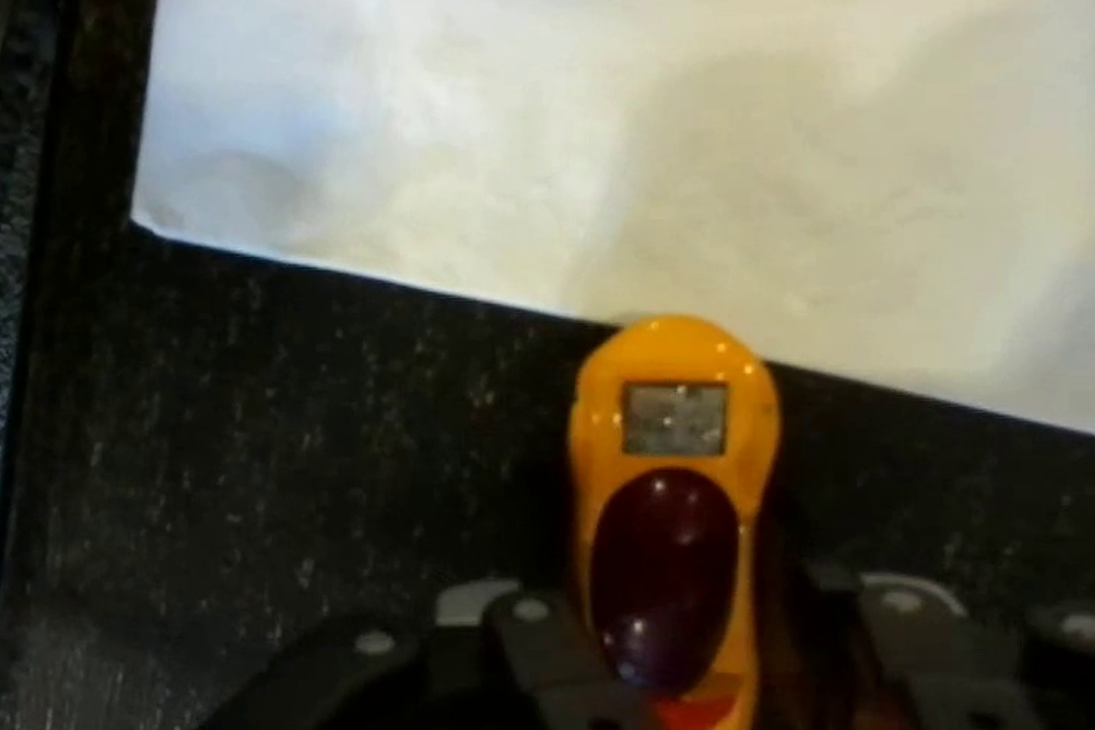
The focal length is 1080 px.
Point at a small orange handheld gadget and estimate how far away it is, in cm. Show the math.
Location: (675, 423)
Edges: (574, 542), (752, 557)
Apparent span = √((752 − 574)² + (557 − 542)²) = 179 px
Actual span ≈ 2.7 cm
Depth = focal length × actual span / apparent span = 1080 × 2.7 / 179 = 16.3 cm
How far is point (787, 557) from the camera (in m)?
0.147
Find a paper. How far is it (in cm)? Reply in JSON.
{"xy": [904, 129], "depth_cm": 15.5}
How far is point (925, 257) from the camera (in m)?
0.160
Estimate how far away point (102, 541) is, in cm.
17.0
